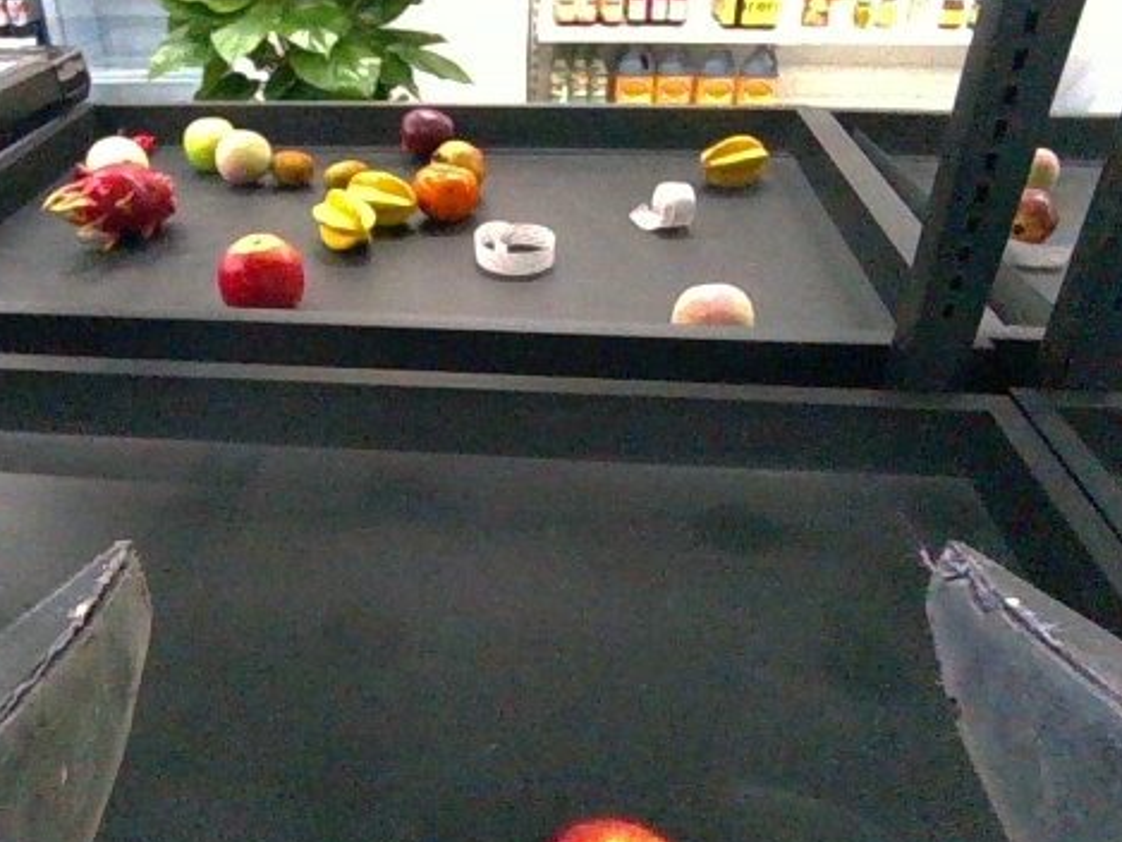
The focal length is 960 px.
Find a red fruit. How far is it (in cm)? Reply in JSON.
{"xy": [116, 202], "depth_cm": 121.0}
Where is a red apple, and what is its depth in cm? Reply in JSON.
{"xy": [259, 266], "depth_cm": 103.8}
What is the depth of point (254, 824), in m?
0.543
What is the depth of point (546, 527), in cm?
75.2
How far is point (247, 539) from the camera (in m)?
0.747
